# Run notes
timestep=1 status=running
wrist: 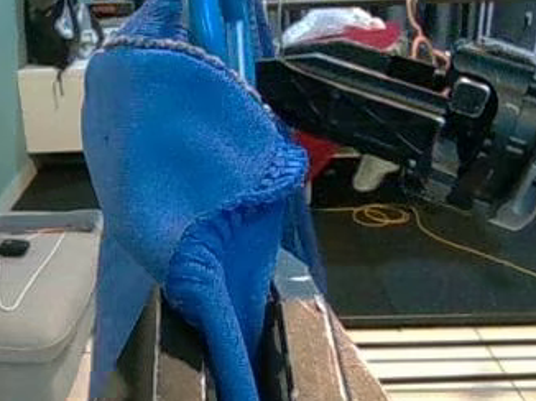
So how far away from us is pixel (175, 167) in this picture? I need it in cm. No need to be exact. 8 cm
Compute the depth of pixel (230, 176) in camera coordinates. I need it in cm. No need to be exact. 8 cm
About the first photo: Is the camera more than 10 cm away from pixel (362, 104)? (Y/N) Y
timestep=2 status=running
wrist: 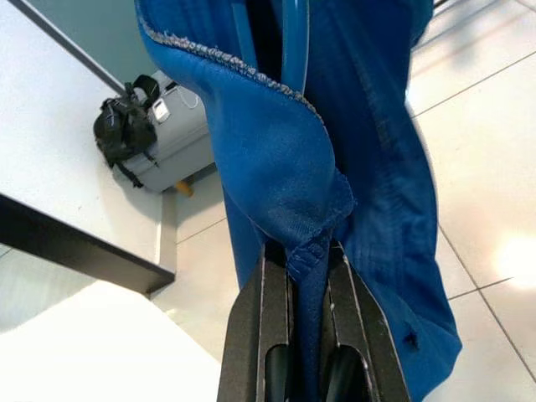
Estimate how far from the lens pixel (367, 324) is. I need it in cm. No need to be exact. 7 cm
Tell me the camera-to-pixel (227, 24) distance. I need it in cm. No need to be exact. 8 cm
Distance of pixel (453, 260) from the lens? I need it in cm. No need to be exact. 81 cm
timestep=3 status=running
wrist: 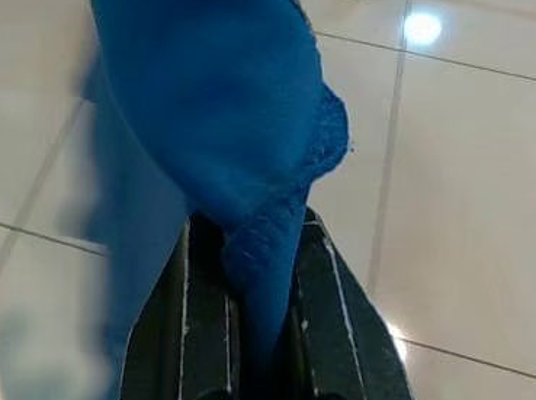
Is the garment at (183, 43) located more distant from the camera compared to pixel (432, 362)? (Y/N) N
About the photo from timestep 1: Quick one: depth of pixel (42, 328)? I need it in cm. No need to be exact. 105 cm
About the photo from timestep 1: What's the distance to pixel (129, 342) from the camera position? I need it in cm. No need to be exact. 7 cm
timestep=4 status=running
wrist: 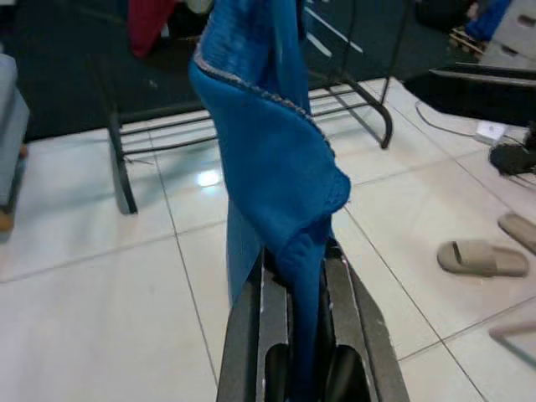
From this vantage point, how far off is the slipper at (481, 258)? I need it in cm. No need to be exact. 92 cm
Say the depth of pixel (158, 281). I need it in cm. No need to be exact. 88 cm
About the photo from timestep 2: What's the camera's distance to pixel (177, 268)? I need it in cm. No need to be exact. 121 cm
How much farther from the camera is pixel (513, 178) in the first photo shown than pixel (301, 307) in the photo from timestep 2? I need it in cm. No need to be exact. 16 cm
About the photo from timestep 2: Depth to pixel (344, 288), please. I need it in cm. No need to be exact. 7 cm
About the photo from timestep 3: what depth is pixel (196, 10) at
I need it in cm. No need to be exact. 7 cm
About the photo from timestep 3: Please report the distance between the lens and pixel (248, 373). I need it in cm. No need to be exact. 7 cm
